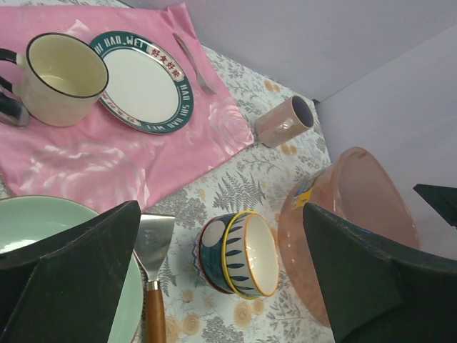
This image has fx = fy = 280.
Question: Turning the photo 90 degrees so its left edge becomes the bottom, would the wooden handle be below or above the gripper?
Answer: below

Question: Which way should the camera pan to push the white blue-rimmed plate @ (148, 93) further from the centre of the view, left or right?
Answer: right

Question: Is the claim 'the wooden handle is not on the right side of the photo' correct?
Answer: yes

